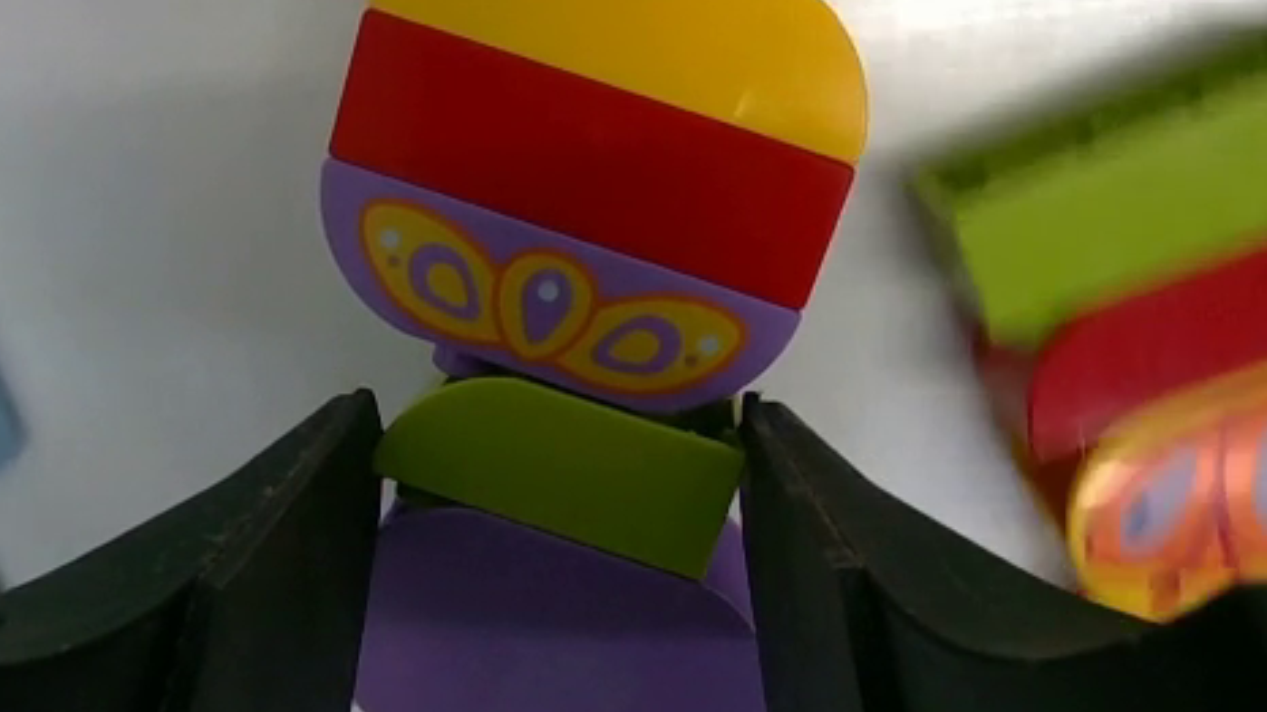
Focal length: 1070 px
straight-line distance the lime green lego @ (632, 487) to the purple block @ (577, 672): 1.1 inches
camera range to the purple block @ (577, 672): 5.6 inches
the lime green lego @ (632, 487) end-to-end length: 1.7 inches
